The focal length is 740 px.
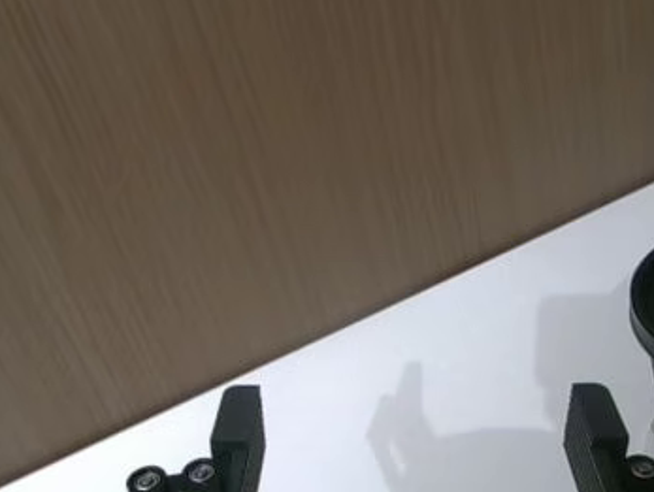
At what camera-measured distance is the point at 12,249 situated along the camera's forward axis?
1.130ft

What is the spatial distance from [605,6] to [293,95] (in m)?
0.19

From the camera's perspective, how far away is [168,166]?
357mm

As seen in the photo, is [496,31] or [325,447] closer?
[325,447]

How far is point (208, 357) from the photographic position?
0.40 meters

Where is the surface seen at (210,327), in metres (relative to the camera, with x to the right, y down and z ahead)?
(-0.061, 0.043, 0.398)

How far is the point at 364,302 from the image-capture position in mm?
430

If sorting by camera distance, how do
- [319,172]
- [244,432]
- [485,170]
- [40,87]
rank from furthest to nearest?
[485,170], [319,172], [40,87], [244,432]

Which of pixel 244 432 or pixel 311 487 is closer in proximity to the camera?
pixel 244 432

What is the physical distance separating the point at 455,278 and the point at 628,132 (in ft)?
0.48

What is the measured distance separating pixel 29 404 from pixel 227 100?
0.18 metres

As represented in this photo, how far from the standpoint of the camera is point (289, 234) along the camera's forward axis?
39.4 cm

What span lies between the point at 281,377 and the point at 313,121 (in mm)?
137

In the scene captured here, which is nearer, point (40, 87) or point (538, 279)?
point (40, 87)

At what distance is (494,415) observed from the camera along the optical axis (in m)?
0.33

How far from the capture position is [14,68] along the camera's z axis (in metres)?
0.32

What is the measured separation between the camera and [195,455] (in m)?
0.37

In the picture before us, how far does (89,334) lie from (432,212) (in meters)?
0.19

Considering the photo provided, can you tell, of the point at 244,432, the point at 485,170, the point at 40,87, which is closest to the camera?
the point at 244,432

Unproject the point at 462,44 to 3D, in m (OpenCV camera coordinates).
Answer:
(0.072, -0.107, 0.389)

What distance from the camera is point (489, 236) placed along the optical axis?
1.463 feet

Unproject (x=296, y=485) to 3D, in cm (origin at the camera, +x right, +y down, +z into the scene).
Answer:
(-1.3, 10.7, 33.1)

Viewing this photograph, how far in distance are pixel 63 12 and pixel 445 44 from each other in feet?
0.60
